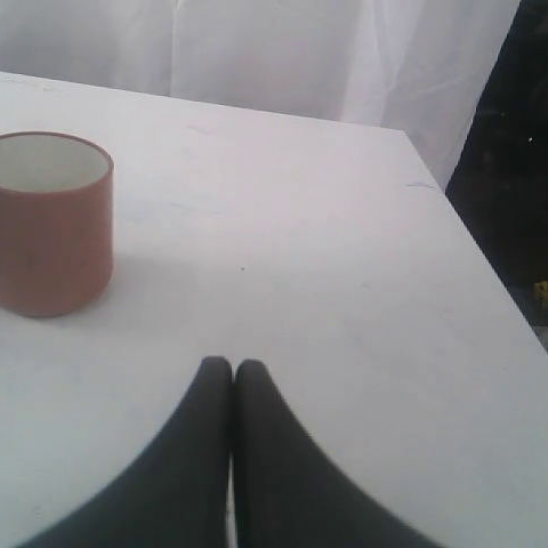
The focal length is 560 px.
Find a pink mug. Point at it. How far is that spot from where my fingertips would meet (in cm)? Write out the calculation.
Where the fingertips would meet: at (231, 399), depth: about 12.0 cm
Pink mug: at (42, 223), depth: about 31.4 cm
Forward = object depth - fingertip depth = 31.4 - 12.0 = 19.4 cm
Right of the fingertips: about -10.6 cm
Down from the fingertips: about -4.7 cm
Total distance = sqrt(forward^2 + right^2 + down^2) = sqrt(19.4^2 + (-10.6)^2 + (-4.7)^2) = 22.6 cm
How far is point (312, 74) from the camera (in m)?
0.804
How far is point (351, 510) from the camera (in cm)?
6.7
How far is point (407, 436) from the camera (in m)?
0.326
